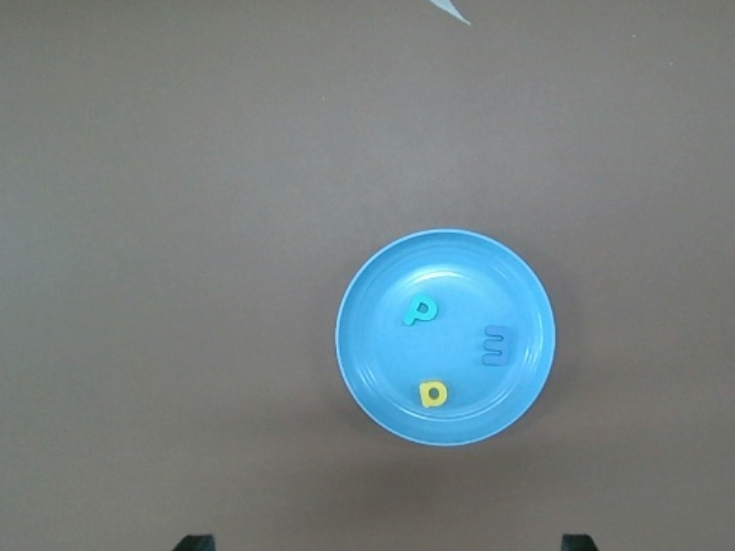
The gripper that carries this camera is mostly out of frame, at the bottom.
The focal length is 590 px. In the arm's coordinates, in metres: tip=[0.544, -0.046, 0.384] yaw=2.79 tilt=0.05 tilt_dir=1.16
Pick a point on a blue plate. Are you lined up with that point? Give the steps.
Blue plate: pixel (444, 328)
Where the gripper would land: (417, 338)
Gap right in the picture ≈ 0.026 m
Gap up in the picture ≈ 0.008 m
Picture right, in the arm's axes = (cos(yaw), sin(yaw)) = (cos(2.79), sin(2.79)) = (-0.939, 0.344)
Picture up, in the arm's axes = (-sin(yaw), cos(yaw)) = (-0.344, -0.939)
Move = gap right × picture right + gap up × picture up = 0.026 × (-0.939, 0.344) + 0.008 × (-0.344, -0.939) = (-0.027, 0.001) m
Goal = tip + move = (0.544, -0.046) + (-0.027, 0.001) = (0.517, -0.045) m
Distance to move = √((-0.027)² + 0.001²) = 0.027 m
Lined up (within 0.02 m)? 0.027 ≥ 0.02, so no
